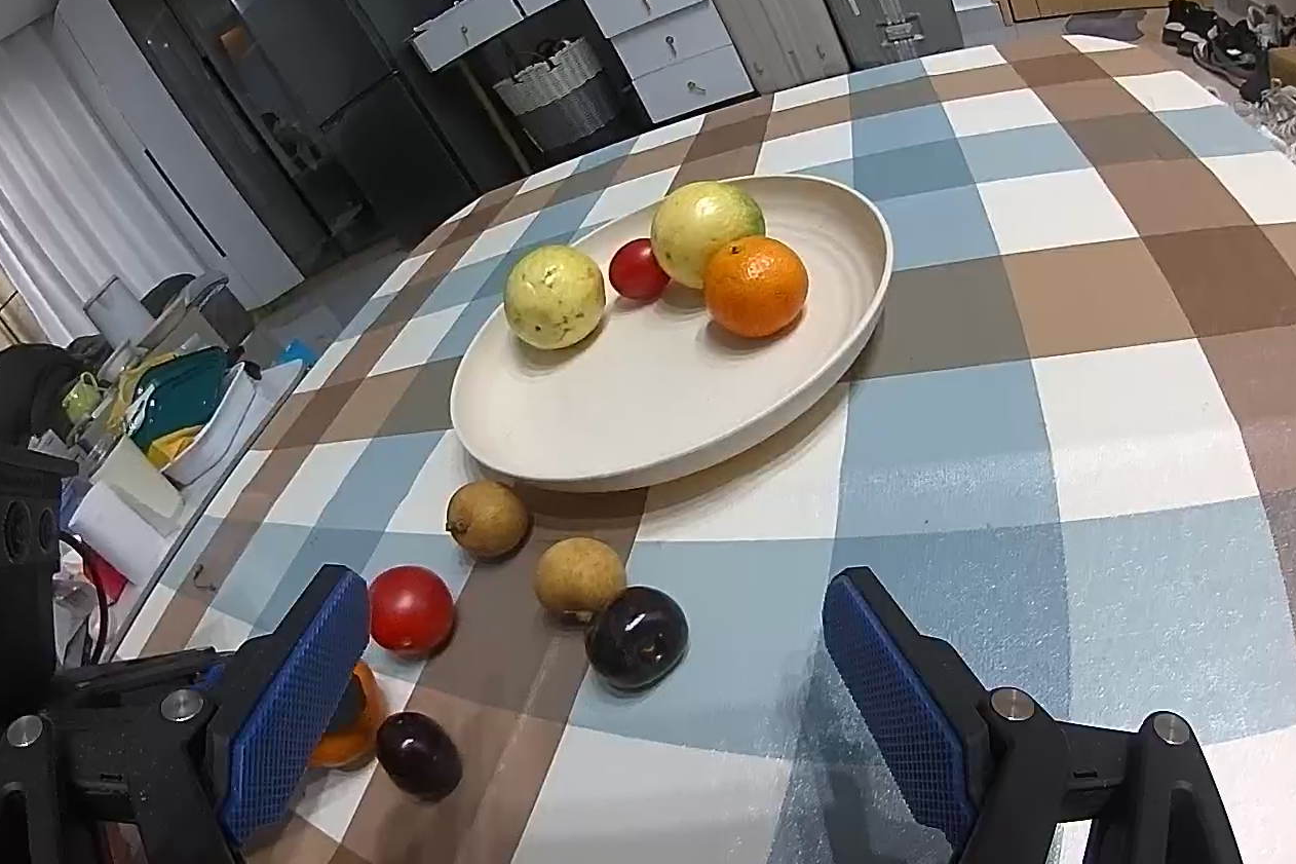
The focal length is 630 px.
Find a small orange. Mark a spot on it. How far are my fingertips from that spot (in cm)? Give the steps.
Where the fingertips would meet: at (604, 582), depth ≈ 12.9 cm
Small orange: at (753, 278), depth ≈ 22.4 cm
Ahead = object depth − fingertip depth = 22.4 − 12.9 = 9.5 cm
Right of the fingertips ≈ 5.5 cm
Down from the fingertips ≈ -8.4 cm
Straight-line distance = √(ahead² + right² + down²) = √(9.5² + 5.5² + (-8.4)²) = 13.8 cm
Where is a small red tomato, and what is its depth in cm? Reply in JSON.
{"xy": [411, 603], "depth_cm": 19.8}
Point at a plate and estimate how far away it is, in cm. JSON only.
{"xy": [661, 395], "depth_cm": 24.9}
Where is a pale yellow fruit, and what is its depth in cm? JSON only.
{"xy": [708, 214], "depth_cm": 25.1}
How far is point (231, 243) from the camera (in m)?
2.978
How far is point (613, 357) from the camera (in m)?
0.285
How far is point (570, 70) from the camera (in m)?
1.798
